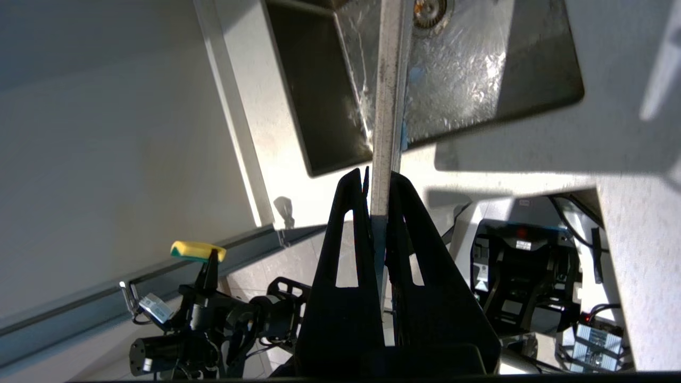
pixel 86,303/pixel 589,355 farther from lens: pixel 589,355
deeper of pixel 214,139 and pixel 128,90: pixel 214,139
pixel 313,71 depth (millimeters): 830
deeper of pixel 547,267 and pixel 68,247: pixel 547,267
